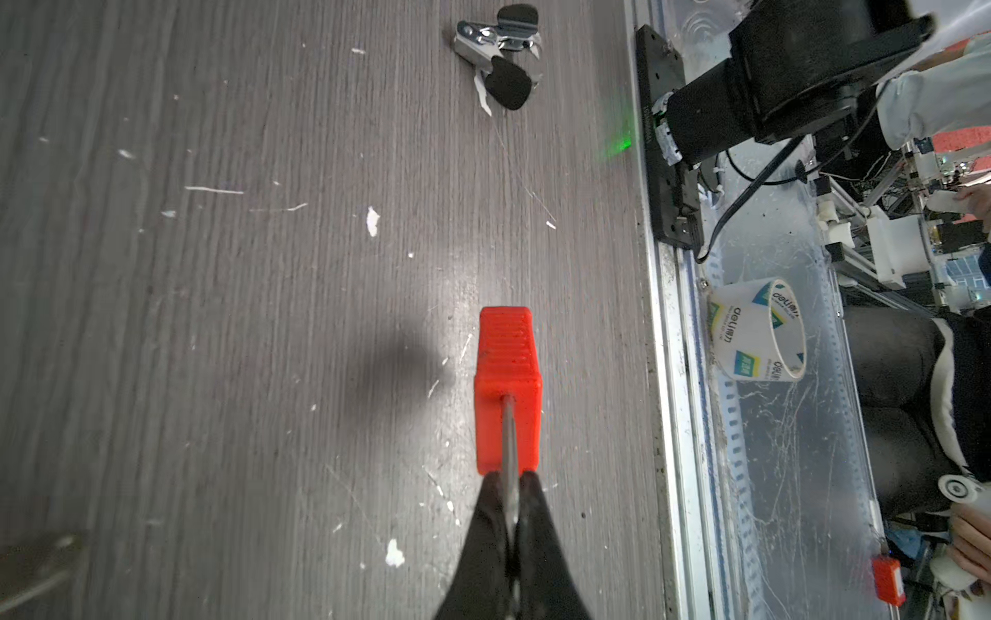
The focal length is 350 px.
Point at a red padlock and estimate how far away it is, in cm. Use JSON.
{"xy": [506, 386], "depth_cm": 9.9}
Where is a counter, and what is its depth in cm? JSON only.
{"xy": [241, 322], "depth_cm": 12.9}
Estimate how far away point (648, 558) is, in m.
0.237
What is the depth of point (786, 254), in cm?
47.7
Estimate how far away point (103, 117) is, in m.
0.116
